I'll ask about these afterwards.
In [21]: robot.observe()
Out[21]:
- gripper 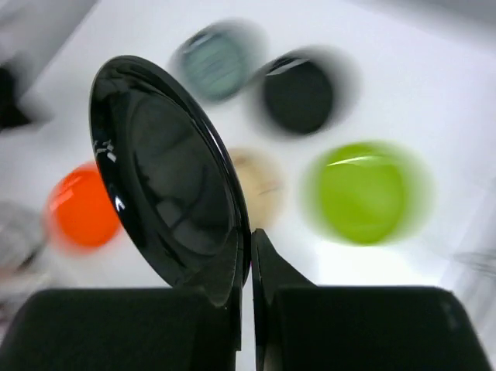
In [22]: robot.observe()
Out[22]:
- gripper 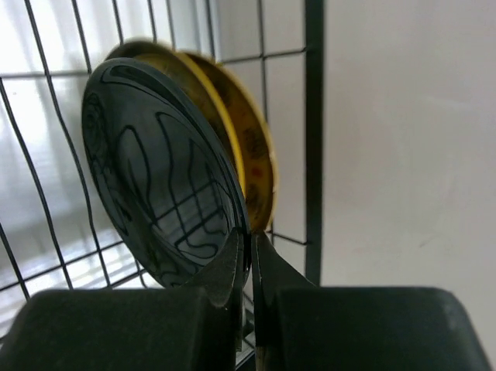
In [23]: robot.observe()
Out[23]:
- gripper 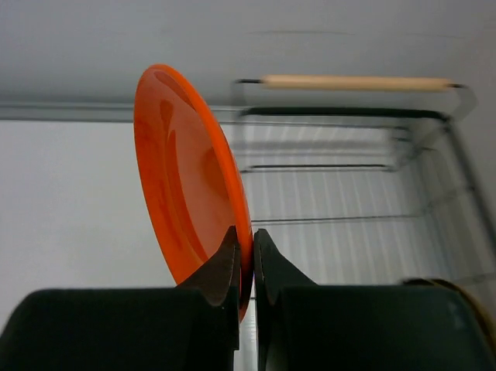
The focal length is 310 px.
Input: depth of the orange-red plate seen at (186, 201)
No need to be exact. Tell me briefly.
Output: Its depth is about 0.21 m.
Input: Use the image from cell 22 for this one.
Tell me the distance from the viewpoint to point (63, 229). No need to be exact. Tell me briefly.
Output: Point (63, 229) sits about 0.23 m away.
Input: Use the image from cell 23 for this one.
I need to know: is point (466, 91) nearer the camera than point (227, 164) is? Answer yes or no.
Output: no
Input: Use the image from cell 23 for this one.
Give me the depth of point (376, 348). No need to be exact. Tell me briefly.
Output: About 0.03 m.
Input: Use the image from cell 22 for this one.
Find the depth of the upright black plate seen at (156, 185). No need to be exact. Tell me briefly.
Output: About 0.19 m from the camera.
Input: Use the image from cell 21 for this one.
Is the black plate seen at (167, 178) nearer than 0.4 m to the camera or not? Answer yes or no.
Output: yes
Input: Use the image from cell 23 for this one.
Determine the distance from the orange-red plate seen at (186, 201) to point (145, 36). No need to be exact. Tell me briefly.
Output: It's about 0.38 m.
